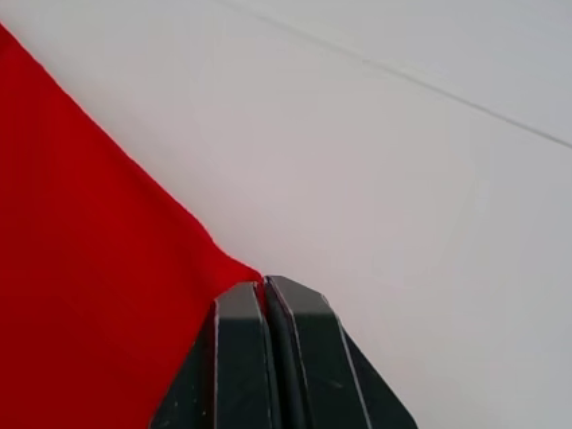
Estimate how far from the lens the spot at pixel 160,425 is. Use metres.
It's roughly 0.06 metres from the lens.
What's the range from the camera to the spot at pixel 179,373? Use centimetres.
Around 7 centimetres.
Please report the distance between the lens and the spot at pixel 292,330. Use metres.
0.07 metres.
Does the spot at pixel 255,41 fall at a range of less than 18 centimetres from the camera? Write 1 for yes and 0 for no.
0
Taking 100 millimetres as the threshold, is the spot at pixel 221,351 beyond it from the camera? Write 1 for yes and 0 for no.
0
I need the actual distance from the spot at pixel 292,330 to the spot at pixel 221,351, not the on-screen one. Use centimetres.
Roughly 1 centimetre in a straight line.
